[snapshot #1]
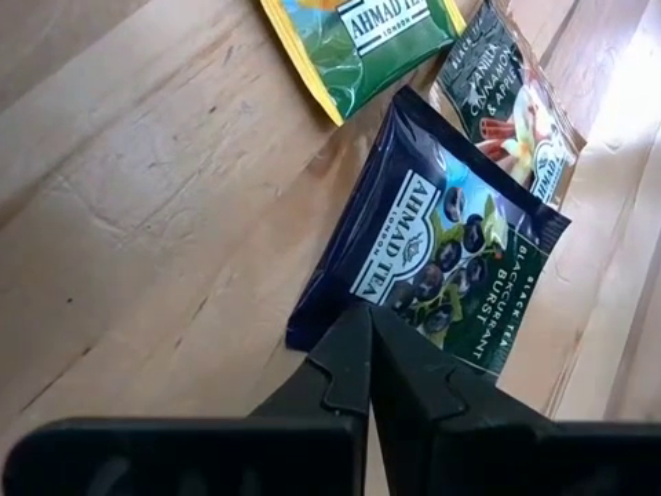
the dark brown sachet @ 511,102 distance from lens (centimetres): 18.4
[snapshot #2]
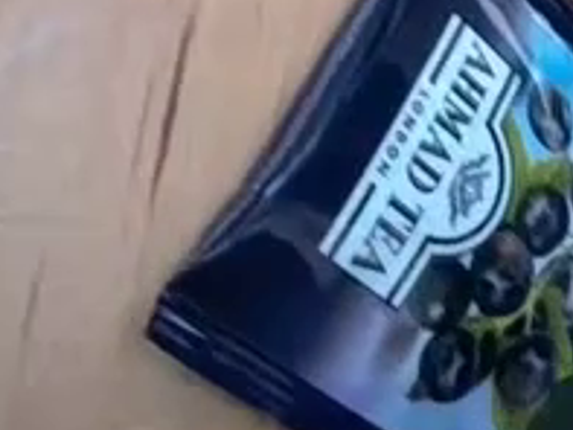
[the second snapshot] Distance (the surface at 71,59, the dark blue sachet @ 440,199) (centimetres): 5.0
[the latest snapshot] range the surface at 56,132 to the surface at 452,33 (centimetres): 5.6
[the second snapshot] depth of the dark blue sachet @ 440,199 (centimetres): 13.4
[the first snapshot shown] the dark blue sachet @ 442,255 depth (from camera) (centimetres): 14.8
